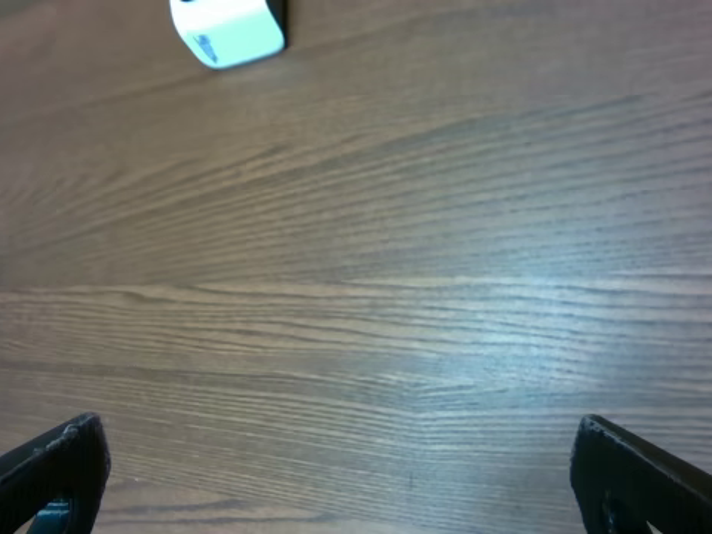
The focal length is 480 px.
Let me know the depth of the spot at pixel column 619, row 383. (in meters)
0.290m
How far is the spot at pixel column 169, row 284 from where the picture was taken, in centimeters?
41.9cm
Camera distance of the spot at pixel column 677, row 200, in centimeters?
30.3cm
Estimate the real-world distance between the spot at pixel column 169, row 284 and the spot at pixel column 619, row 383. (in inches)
13.8in
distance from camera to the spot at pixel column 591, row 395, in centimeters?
29.3cm
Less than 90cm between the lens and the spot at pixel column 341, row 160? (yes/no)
Yes
